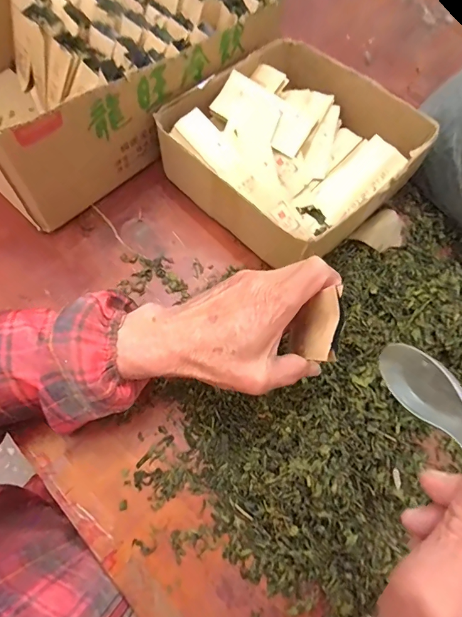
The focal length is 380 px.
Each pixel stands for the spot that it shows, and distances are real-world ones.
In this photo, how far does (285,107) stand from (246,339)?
0.291 meters

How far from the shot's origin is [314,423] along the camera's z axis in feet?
1.076

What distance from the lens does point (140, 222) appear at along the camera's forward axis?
43.6cm

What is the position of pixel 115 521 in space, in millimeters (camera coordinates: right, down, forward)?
(-96, 178, 320)

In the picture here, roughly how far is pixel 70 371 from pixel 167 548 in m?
0.172

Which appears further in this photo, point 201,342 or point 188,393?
point 188,393

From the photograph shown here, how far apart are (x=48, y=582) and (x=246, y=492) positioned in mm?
156

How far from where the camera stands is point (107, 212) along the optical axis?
441 millimetres

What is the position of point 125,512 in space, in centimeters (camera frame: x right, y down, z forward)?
(-8.9, 17.2, 32.3)

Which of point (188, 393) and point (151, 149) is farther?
point (151, 149)

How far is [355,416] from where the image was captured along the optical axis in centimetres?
32.2

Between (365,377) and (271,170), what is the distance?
237 millimetres

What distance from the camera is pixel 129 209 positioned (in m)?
0.442

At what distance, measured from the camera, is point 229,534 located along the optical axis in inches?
12.61

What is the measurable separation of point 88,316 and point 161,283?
13.5 cm

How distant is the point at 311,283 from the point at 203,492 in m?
0.204

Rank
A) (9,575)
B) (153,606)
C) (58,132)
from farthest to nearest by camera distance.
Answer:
1. (58,132)
2. (153,606)
3. (9,575)

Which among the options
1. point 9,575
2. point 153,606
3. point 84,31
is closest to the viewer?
point 9,575

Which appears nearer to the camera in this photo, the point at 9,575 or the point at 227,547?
the point at 9,575

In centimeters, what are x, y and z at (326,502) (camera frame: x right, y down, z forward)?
(7.8, 15.9, 31.3)

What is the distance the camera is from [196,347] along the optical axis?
27.8 centimetres

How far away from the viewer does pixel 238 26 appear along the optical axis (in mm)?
410

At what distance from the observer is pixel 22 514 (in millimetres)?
373
